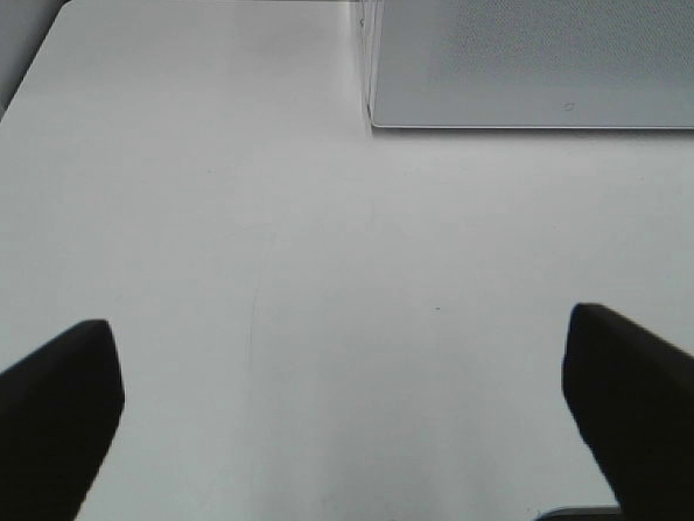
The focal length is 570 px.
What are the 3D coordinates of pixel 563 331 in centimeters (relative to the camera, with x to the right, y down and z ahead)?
(15.2, 5.0, 40.9)

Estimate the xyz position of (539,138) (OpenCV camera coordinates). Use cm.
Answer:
(17.9, -11.4, 53.5)

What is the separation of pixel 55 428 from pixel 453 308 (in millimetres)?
345

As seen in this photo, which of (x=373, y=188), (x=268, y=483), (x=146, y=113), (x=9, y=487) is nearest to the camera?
(x=9, y=487)

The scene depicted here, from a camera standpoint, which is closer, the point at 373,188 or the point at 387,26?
the point at 387,26

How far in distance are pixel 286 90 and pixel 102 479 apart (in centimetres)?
38.5

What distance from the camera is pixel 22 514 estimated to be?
3.46 inches

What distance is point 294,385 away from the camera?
1.240ft

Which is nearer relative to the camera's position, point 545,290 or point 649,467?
point 649,467

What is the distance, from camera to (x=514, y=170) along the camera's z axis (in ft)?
1.66

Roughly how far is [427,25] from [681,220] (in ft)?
0.86

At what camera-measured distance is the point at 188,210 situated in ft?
1.54

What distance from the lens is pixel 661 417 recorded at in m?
0.09

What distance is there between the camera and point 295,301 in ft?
1.37

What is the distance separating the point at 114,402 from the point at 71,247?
1.189 ft

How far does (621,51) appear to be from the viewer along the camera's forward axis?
1.541 feet

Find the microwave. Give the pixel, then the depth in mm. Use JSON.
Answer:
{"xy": [545, 50], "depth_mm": 467}

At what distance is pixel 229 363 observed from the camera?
386 millimetres
